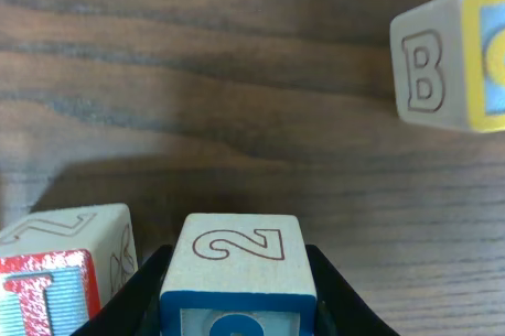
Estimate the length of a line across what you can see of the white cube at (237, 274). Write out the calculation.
Physical span ≈ 2.8 cm
Edge pixels: (167, 274), (311, 274)
Span in the image = 311 − 167 = 144 px
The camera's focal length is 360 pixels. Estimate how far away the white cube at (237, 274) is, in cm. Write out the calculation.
Distance from the camera = focal length × physical span ÷ span in the image = 360 × 2.8 ÷ 144 = 7.0 cm
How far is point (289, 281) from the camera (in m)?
0.068
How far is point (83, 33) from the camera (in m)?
0.097
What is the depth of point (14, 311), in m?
0.072
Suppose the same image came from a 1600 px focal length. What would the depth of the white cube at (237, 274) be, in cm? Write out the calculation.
Distance from the camera = focal length × physical span ÷ span in the image = 1600 × 2.8 ÷ 144 = 31.1 cm
